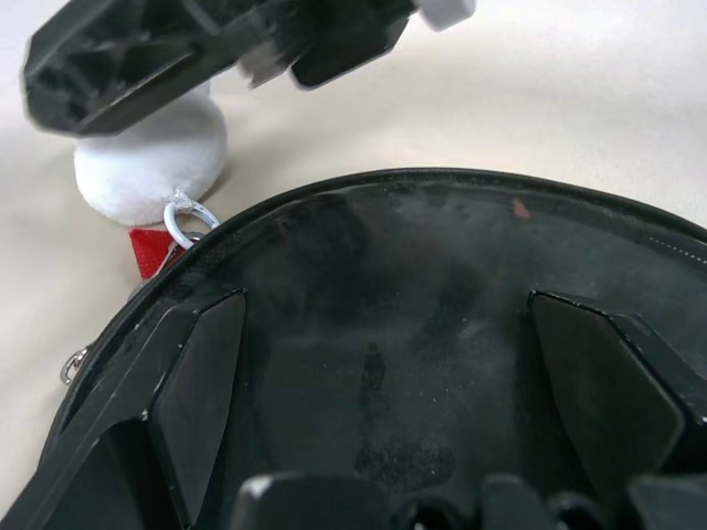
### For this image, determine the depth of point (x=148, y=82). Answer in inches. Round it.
4 in

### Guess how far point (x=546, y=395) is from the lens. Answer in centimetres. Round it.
9 cm

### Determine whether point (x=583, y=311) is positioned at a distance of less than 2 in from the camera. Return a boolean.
false

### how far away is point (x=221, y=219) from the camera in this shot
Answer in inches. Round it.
6 in

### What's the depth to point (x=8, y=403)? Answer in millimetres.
106 mm

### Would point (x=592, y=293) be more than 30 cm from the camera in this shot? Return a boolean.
false

